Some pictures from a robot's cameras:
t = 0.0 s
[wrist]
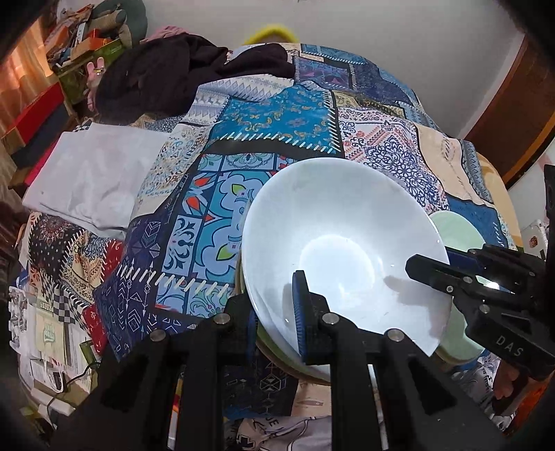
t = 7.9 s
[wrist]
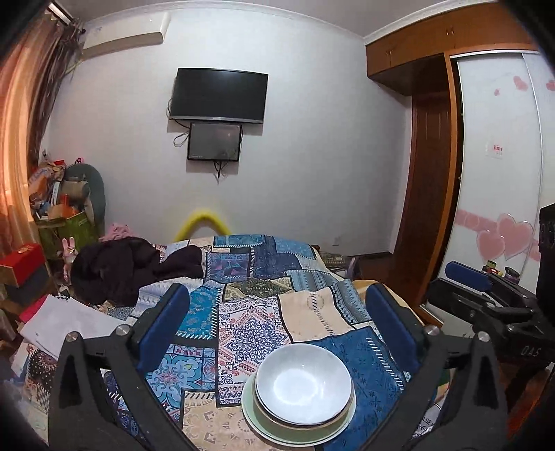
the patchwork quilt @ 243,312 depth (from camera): 0.481 m.
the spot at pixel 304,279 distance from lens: 0.724 m.
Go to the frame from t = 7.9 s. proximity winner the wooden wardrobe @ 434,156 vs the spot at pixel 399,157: The wooden wardrobe @ 434,156.
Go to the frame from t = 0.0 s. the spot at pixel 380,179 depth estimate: 0.140 m.
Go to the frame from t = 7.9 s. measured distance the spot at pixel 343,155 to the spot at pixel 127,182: 1.784 m.
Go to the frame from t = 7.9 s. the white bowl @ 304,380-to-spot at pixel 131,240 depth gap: 0.429 m.
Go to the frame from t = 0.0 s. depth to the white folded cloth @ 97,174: 0.330 m.
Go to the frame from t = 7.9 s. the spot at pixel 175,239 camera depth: 1.514 m.
